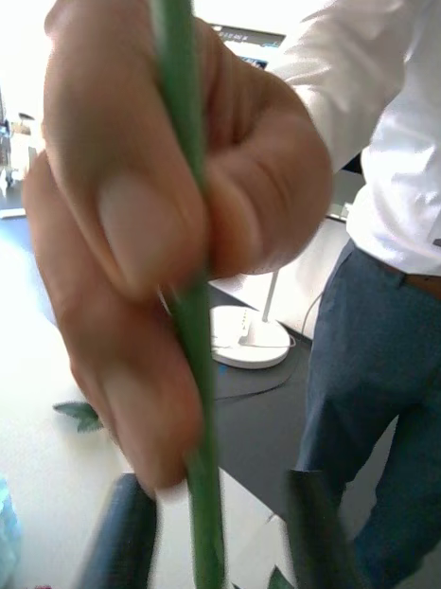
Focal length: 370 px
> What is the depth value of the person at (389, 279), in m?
0.56 m
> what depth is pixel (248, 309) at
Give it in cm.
229 cm
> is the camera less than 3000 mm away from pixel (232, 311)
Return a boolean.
true
